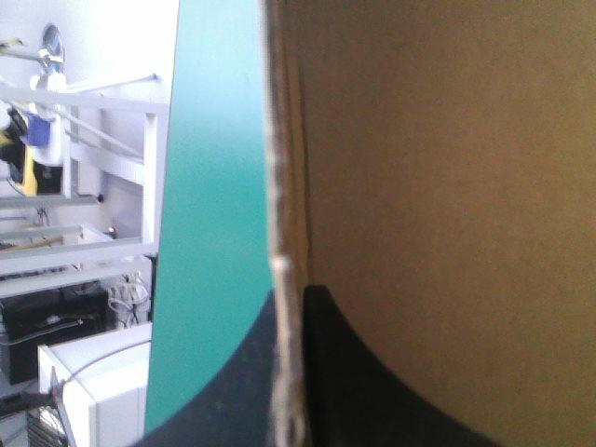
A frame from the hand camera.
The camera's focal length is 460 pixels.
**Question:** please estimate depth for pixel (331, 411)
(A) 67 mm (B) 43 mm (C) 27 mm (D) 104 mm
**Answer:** A

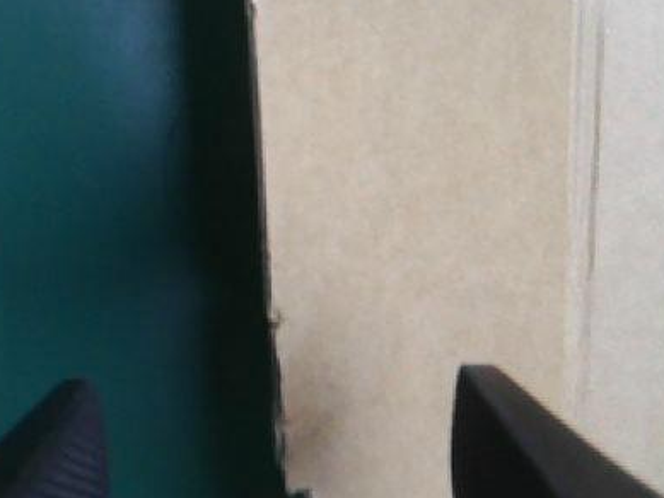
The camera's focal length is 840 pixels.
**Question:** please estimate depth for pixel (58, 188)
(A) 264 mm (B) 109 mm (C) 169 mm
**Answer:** C

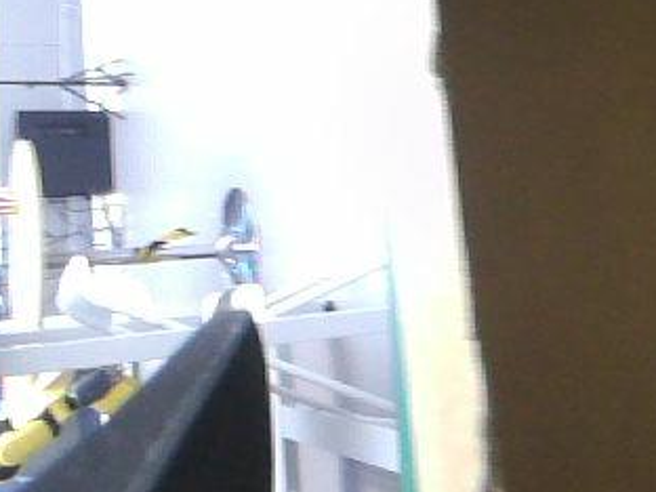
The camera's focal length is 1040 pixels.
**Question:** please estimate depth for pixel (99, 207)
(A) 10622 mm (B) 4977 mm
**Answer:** B

